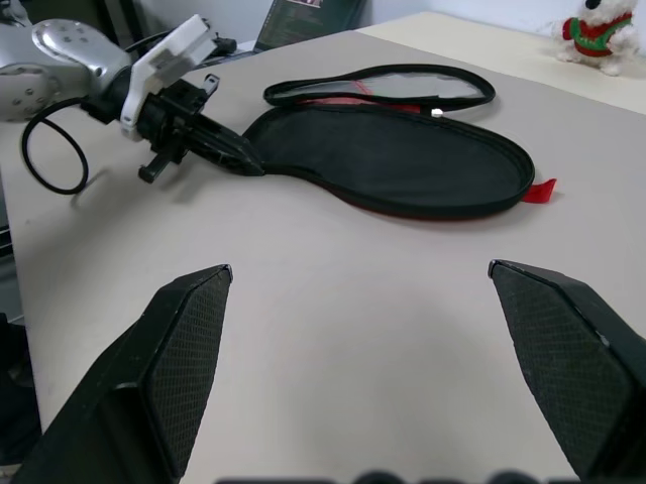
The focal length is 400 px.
1. Tell me if the spot at (x=163, y=130) is nearer to the camera than 0.72 meters. Write 1 for yes and 0 for no.
1
2. How much more distant than the spot at (x=57, y=342) is the spot at (x=394, y=88) in meters? Round it.
0.25
3. Need depth of the spot at (x=207, y=307) from the camera. [meters] Round it.
0.09
4. distance camera the spot at (x=86, y=201)
[meters] Round it.
0.35
5. What's the distance from my viewpoint to the spot at (x=77, y=362) in meters? Round it.
0.23
6. Can you estimate how far the spot at (x=86, y=201) is from the spot at (x=207, y=307) in meters? Round it.
0.32
